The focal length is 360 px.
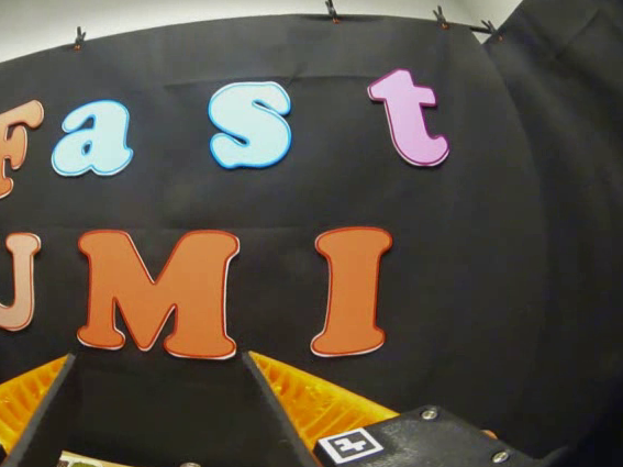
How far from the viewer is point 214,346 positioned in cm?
67.7

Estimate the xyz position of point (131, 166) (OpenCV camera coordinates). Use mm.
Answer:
(-395, -171, 696)

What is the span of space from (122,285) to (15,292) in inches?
11.79

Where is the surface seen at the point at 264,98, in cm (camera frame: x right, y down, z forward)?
(-9.1, -35.3, 76.8)

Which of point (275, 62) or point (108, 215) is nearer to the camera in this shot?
point (108, 215)

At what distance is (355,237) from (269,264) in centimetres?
19.3

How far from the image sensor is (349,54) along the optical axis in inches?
32.79

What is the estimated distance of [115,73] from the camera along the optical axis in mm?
720

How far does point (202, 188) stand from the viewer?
71.6 centimetres

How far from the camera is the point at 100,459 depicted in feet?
1.964

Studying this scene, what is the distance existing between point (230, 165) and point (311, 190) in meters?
0.187

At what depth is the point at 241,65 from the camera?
2.553 ft

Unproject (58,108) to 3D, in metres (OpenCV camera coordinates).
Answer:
(-0.625, -0.374, 0.679)

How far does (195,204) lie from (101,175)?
0.240 meters

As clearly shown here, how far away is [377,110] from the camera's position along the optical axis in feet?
2.669

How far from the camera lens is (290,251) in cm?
73.3

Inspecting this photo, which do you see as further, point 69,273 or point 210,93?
point 210,93

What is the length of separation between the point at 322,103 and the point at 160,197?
1.484ft

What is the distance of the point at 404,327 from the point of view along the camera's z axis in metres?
0.751

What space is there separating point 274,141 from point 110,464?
0.961 metres
